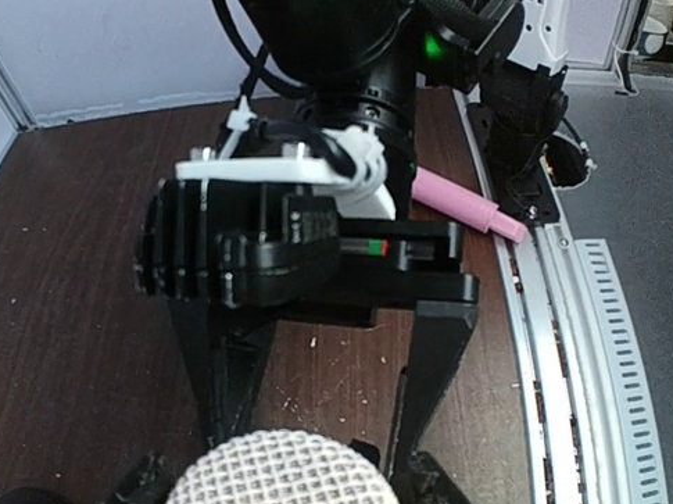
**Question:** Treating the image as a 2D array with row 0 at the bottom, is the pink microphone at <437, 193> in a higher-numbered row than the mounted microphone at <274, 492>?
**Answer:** yes

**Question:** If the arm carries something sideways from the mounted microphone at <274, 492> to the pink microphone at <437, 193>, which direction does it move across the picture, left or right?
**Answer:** right

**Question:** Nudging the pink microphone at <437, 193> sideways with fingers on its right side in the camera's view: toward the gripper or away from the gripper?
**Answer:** toward the gripper

